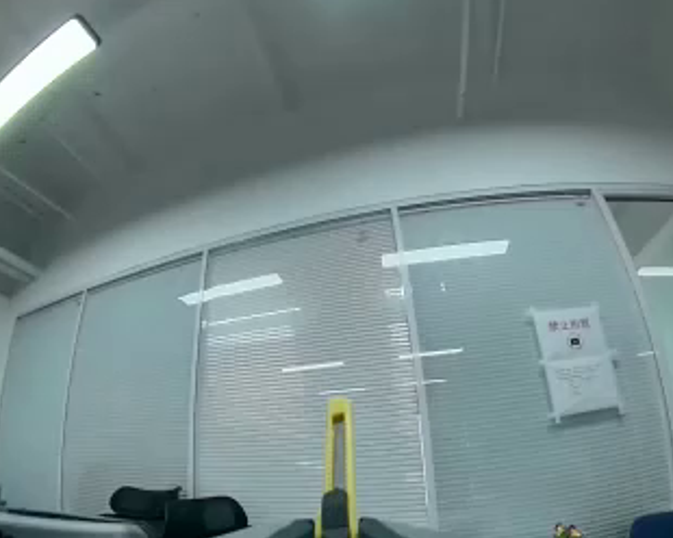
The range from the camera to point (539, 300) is 50.7 inches.
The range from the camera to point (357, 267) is 61.9 inches.
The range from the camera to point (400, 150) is 74.7 inches.
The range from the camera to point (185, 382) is 57.4 inches.
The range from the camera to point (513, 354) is 47.2 inches.
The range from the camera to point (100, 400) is 60.5 inches.
